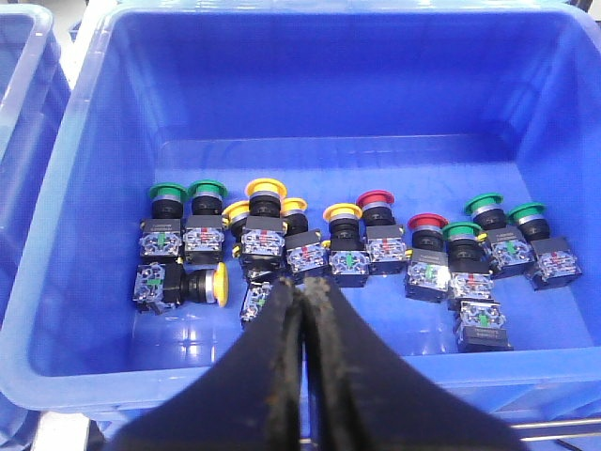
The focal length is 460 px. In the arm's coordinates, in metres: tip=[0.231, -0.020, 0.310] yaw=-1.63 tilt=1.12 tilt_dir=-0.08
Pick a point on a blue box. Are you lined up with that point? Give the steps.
Blue box: at (439, 103)
Where the gripper would land if it went straight down: below the picture
Gap right in the picture ≈ 0.159 m
Gap up in the picture ≈ 0.369 m
Picture right, in the arm's axes = (cos(yaw), sin(yaw)) = (cos(-1.63), sin(-1.63)) = (-0.059, -0.998)
Picture up, in the arm's axes = (-sin(yaw), cos(yaw)) = (0.998, -0.059)
Move = gap right · picture right + gap up · picture up = 0.159 · (-0.059, -0.998) + 0.369 · (0.998, -0.059) = (0.359, -0.180) m
Target = tip + move = (0.231, -0.020) + (0.359, -0.180) = (0.590, -0.200) m
Length of the move = √(0.359² + (-0.180)²) = 0.402 m
Lined up (within 0.02 m)? 0.402 ≥ 0.02, so no
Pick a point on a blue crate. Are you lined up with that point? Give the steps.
Blue crate: at (34, 89)
Where the gripper would land if it went straight down: below the picture
Gap right in the picture ≈ -0.193 m
Gap up in the picture ≈ 0.245 m
Picture right, in the arm's axes = (cos(yaw), sin(yaw)) = (cos(-1.63), sin(-1.63)) = (-0.059, -0.998)
Picture up, in the arm's axes = (-sin(yaw), cos(yaw)) = (0.998, -0.059)
Move = gap right · picture right + gap up · picture up = -0.193 · (-0.059, -0.998) + 0.245 · (0.998, -0.059) = (0.256, 0.178) m
Target = tip + move = (0.231, -0.020) + (0.256, 0.178) = (0.487, 0.158) m
Length of the move = √(0.256² + 0.178²) = 0.312 m
Lined up (within 0.02 m)? 0.312 ≥ 0.02, so no
